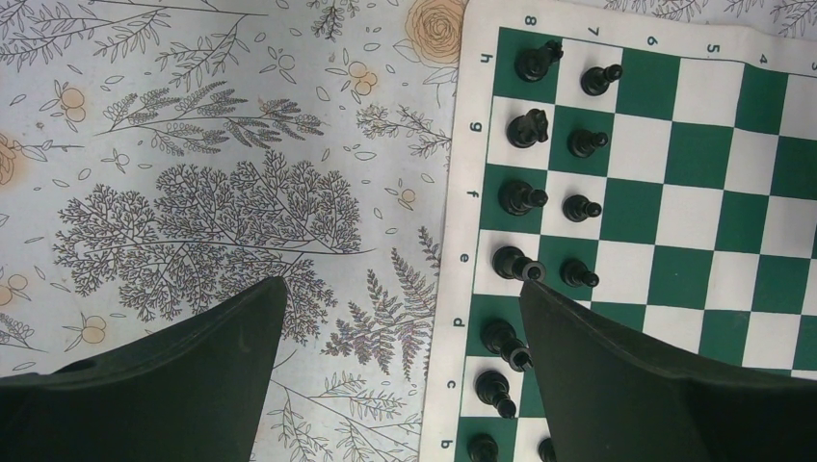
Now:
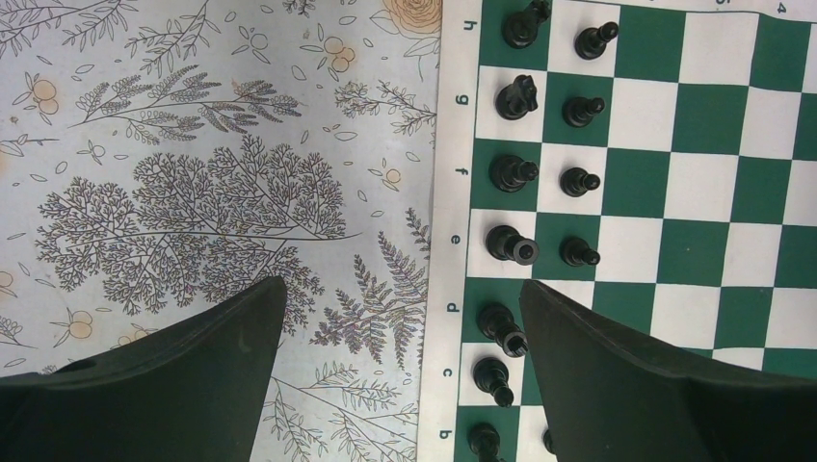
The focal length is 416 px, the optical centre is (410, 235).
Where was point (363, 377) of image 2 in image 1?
[371, 387]
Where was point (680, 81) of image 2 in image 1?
[674, 119]
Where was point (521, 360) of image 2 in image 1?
[522, 374]
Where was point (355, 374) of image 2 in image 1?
[362, 385]
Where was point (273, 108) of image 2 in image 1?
[296, 126]
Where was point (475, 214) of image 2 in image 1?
[483, 234]
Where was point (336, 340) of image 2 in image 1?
[346, 351]
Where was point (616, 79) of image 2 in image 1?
[616, 115]
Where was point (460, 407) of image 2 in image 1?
[461, 418]
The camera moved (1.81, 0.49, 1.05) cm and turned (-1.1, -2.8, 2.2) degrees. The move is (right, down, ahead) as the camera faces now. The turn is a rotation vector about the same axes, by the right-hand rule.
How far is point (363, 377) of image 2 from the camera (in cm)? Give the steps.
Match in image 1: (371, 387)
Lens distortion: small
Without the rotation = (371, 387) rotated by (1.1, 2.8, -2.2) degrees = (397, 379)
Disparity in x = 397 - 363 = 34 px
Pixels from centre = 397 - 410 = -13 px
Depth = (focal length · move right - pixels from centre · move ahead) / disparity = (416 · 1.81 - (-13) · 1.05) / 34 = (752.96 - (-13.65)) / 34 = 766.61 / 34 = 22.5 cm
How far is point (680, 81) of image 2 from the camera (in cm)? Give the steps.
Match in image 1: (674, 119)
Lens distortion: small
Without the rotation = (674, 119) rotated by (1.1, 2.8, -2.2) degrees = (700, 95)
Disparity in x = 700 - 680 = 20 px
Pixels from centre = 700 - 410 = 290 px
Depth = (focal length · move right - pixels from centre · move ahead) / disparity = (416 · 1.81 - 290 · 1.05) / 20 = (752.96 - 304.5) / 20 = 448.46 / 20 = 22.4 cm
